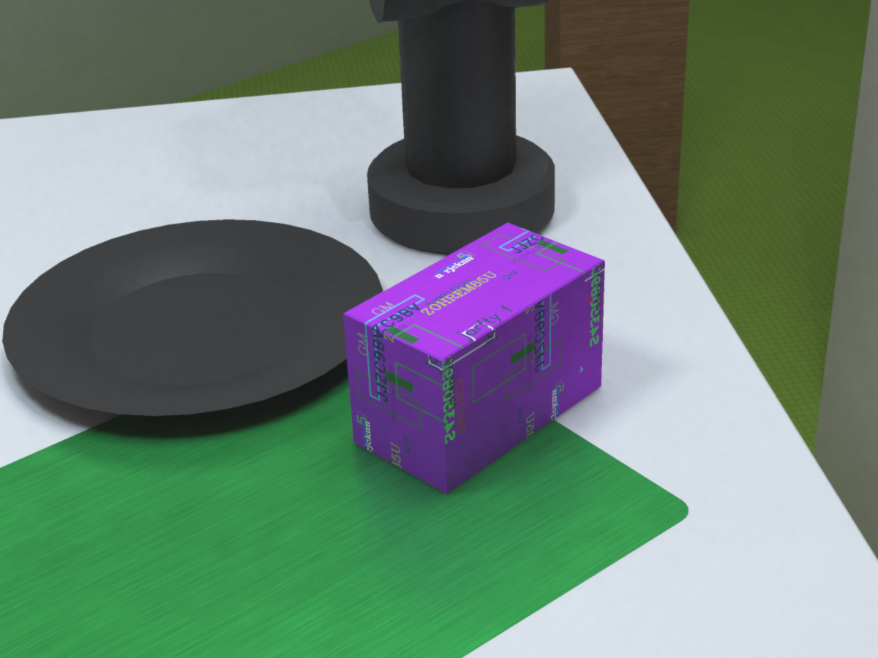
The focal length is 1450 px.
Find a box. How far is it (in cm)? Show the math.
Position in the image: (475, 354)
Endpoints: (353, 427), (604, 288)
Apparent span = √((604 - 353)² + (427 - 288)²) = 287 px
True span ≈ 14.3 cm
Depth = focal length × true span / apparent span = 1450 × 14.3 / 287 = 72.2 cm
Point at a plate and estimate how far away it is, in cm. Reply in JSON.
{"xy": [188, 317], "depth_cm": 82.9}
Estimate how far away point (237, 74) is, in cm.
347.8
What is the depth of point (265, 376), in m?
0.76
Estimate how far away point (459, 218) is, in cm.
87.2
